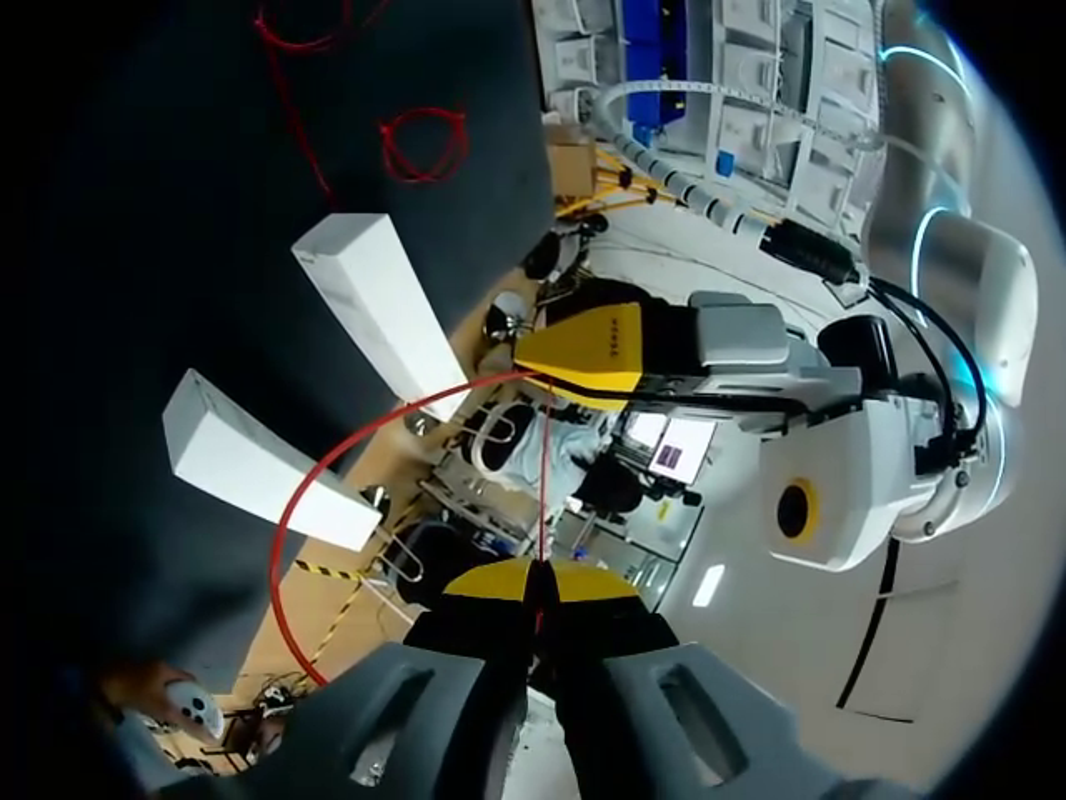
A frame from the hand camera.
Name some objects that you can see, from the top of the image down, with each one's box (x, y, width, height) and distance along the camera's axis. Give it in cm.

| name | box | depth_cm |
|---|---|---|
| cardboard box | [545, 125, 51, 73] | 109.9 |
| white rectangular block | [291, 213, 175, 209] | 24.8 |

